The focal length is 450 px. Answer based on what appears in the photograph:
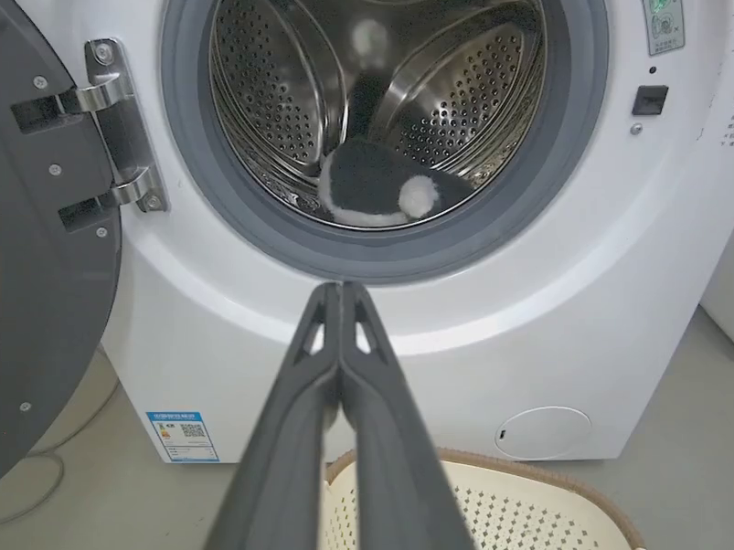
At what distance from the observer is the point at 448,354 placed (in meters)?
0.471

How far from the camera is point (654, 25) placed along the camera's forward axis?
0.313 metres

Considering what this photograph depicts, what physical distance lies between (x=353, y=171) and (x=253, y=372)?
27.9 centimetres

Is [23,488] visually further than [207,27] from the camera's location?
Yes

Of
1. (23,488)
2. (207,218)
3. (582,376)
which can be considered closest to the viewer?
(207,218)

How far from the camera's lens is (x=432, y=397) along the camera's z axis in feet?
1.685

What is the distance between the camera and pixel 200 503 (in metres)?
0.589

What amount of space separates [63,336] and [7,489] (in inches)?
18.16

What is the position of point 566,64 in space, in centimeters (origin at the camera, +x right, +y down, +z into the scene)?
(14.7, -15.7, 33.2)

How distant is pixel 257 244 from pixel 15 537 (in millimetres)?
537

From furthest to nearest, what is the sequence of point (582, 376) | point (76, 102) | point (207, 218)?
point (582, 376) > point (207, 218) > point (76, 102)

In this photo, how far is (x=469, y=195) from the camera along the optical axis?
1.522 feet

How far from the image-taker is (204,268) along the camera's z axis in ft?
1.420

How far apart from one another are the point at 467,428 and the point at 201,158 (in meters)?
0.426

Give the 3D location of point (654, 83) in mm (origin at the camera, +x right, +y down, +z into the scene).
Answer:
(216, -144, 336)

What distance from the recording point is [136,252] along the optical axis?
399mm

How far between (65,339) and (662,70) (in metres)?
0.506

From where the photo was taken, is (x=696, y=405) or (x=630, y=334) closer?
(x=630, y=334)

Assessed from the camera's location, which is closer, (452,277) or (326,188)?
(452,277)

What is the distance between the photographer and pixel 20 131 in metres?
0.281

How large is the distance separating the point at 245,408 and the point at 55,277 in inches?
10.77

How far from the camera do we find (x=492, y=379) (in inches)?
19.47

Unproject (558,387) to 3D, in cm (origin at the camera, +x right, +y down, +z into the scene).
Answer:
(21.0, 12.6, 50.4)
